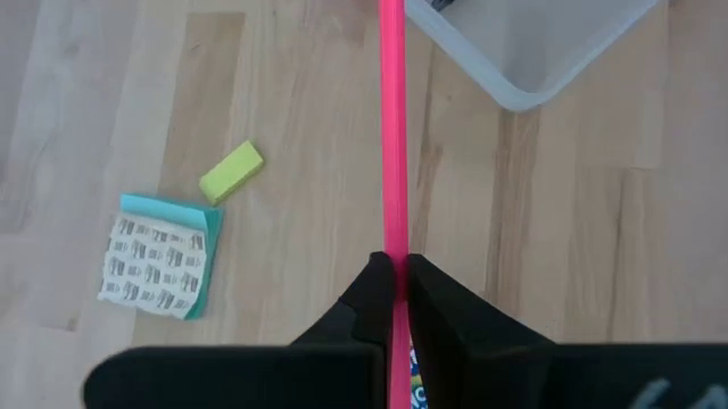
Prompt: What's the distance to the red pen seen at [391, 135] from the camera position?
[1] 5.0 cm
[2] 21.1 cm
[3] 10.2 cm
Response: [3] 10.2 cm

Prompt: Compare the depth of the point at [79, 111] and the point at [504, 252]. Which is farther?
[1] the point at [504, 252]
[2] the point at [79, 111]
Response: [2] the point at [79, 111]

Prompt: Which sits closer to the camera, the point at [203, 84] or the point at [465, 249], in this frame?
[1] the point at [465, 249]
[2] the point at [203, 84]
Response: [1] the point at [465, 249]

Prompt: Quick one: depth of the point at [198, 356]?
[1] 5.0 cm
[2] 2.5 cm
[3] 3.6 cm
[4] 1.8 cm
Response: [3] 3.6 cm

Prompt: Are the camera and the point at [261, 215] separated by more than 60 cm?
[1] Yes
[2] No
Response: [2] No

